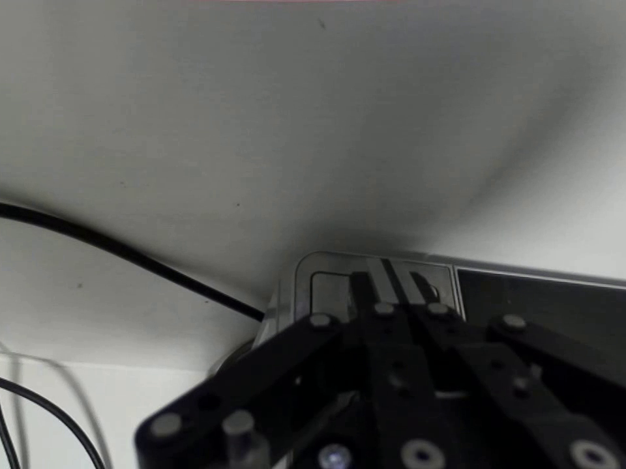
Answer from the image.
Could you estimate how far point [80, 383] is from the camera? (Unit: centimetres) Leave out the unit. 42.3
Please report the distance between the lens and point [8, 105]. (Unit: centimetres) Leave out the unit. 14.8
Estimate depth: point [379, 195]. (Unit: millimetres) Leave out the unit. 191
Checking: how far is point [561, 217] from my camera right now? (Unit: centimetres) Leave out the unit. 20.4
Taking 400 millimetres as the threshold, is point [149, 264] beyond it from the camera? No.
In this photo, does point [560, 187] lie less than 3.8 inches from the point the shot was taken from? No.
